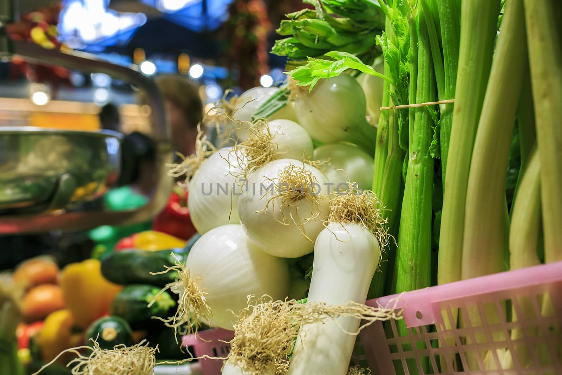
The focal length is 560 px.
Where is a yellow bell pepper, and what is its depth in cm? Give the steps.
Pixel: (150, 241)
Endpoints: (117, 243), (186, 241)
Apparent size = sqrt((186 - 117)^2 + (243 - 241)^2) = 69 px
Physical size: about 11.2 cm
Distance from the camera = focal length * physical size / apparent size = 560 * 11.2 / 69 = 90.9 cm
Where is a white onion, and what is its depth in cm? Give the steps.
Pixel: (234, 272)
Endpoints: (191, 248), (282, 298)
Apparent size = sqrt((282 - 191)^2 + (298 - 248)^2) = 104 px
Physical size: about 8.6 cm
Distance from the camera = focal length * physical size / apparent size = 560 * 8.6 / 104 = 46.3 cm
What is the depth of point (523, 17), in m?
0.346
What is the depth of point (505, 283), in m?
0.342
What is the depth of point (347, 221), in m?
0.417
